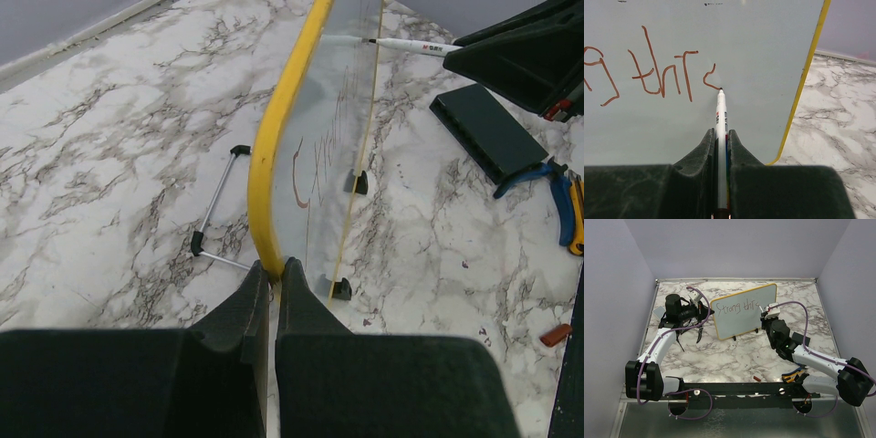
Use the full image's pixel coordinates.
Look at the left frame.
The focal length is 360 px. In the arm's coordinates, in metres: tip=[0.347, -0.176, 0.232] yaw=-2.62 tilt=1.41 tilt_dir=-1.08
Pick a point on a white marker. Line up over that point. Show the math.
White marker: pixel (410, 44)
Going straight down, the gripper lands at: (279, 268)
Offset right in the picture ≈ 0.105 m
Offset up in the picture ≈ 0.212 m
Picture right, in the arm's axes = (cos(yaw), sin(yaw)) = (cos(-2.62), sin(-2.62)) = (-0.867, -0.498)
Picture up, in the arm's axes = (-sin(yaw), cos(yaw)) = (0.498, -0.867)
Move = offset right × picture right + offset up × picture up = 0.105 × (-0.867, -0.498) + 0.212 × (0.498, -0.867) = (0.015, -0.236) m
New position = tip + move = (0.347, -0.176) + (0.015, -0.236) = (0.362, -0.412) m
Distance to move = √(0.015² + (-0.236)²) = 0.236 m
Already lined up (within 0.02 m)? 0.236 ≥ 0.02, so no
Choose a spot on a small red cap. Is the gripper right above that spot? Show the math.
Small red cap: pixel (554, 335)
Going straight down, the gripper lands at: (279, 268)
Offset right in the picture ≈ 0.342 m
Offset up in the picture ≈ 0.035 m (measured parallel to the ground, though from here the point appears below the landing spot)
Picture right, in the arm's axes = (cos(yaw), sin(yaw)) = (cos(-2.62), sin(-2.62)) = (-0.867, -0.498)
Picture up, in the arm's axes = (-sin(yaw), cos(yaw)) = (0.498, -0.867)
Move = offset right × picture right + offset up × picture up = 0.342 × (-0.867, -0.498) + 0.035 × (0.498, -0.867) = (-0.279, -0.201) m
New position = tip + move = (0.347, -0.176) + (-0.279, -0.201) = (0.068, -0.377) m
Distance to move = √((-0.279)² + (-0.201)²) = 0.344 m
Lined up (within 0.02 m)? 0.344 ≥ 0.02, so no
